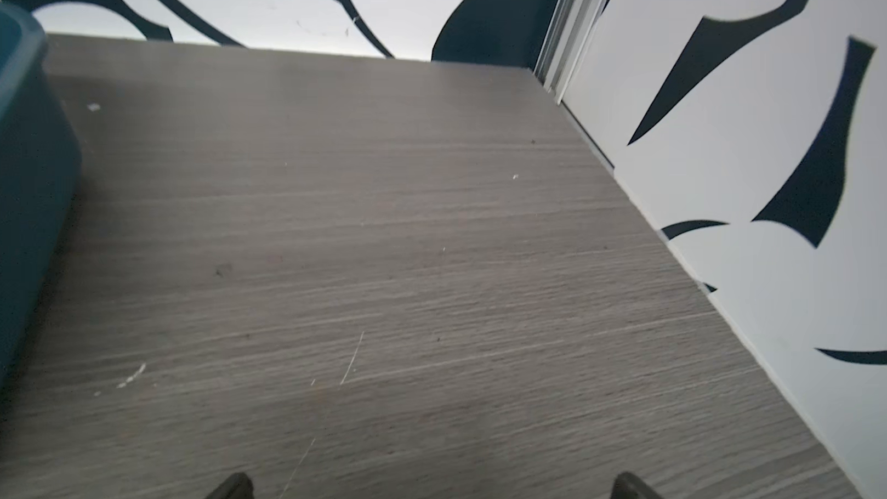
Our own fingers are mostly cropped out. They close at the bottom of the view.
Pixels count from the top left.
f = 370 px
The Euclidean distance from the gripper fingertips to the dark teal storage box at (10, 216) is 188 millimetres.
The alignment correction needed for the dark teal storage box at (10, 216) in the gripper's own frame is 168 millimetres to the left and 45 millimetres up.
